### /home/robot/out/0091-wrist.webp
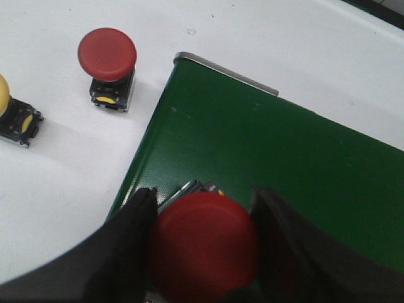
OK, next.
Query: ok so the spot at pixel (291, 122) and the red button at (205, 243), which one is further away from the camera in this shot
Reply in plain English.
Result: The more distant is the spot at pixel (291, 122).
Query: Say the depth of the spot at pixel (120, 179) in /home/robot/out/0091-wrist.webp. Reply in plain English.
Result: I'd estimate 26.6 centimeters.
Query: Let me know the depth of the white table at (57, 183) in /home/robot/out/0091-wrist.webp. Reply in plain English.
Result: The camera is 25.6 centimeters from the white table at (57, 183) in /home/robot/out/0091-wrist.webp.
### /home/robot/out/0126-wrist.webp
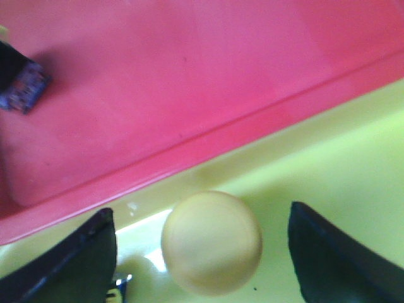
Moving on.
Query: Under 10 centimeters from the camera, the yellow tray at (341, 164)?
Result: no
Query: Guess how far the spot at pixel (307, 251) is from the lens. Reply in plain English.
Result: About 9.8 centimeters.
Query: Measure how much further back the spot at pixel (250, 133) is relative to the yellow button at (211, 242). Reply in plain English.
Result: 5.6 centimeters.
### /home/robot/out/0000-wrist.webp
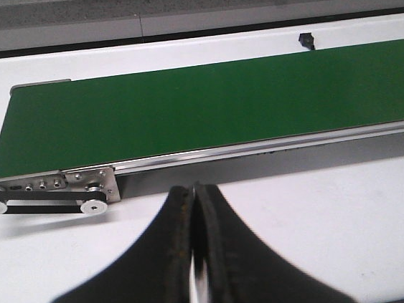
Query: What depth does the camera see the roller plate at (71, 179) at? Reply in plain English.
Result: The roller plate at (71, 179) sits about 37.4 centimeters away.
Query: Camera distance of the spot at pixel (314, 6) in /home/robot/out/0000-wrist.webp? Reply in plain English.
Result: 63.9 centimeters from the camera.
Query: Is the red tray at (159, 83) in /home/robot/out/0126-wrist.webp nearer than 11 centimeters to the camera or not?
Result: no
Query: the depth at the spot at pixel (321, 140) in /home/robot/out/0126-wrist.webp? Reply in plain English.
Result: I'd say 19.4 centimeters.
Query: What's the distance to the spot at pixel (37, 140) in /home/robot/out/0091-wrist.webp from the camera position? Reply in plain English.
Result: 26.1 centimeters from the camera.
